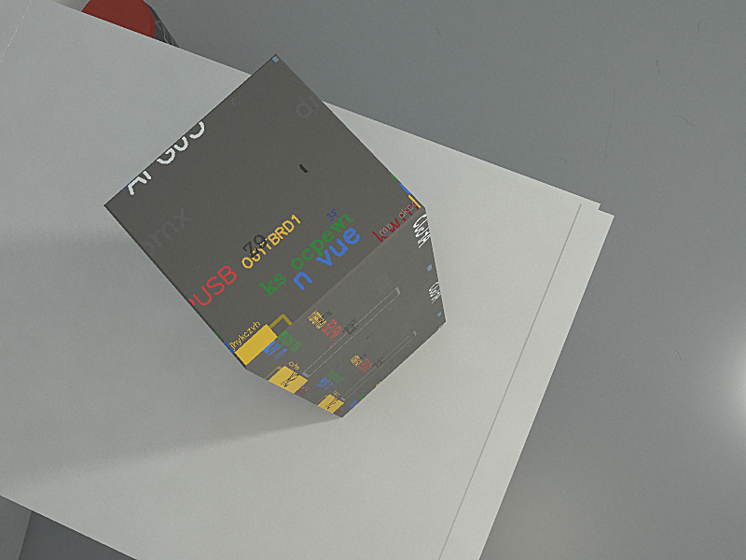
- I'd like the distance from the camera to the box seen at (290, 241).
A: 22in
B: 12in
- B: 12in
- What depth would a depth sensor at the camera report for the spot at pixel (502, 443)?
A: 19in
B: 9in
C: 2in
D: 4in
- A: 19in
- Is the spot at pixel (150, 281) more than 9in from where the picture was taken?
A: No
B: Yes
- B: Yes
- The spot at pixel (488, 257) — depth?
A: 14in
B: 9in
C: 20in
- C: 20in
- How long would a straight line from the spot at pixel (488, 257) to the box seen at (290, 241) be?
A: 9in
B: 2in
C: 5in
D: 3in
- A: 9in
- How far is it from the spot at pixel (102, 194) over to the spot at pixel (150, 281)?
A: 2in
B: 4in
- A: 2in
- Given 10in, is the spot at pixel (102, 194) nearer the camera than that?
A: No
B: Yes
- A: No
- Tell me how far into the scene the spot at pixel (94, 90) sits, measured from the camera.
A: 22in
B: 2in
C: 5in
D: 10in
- A: 22in
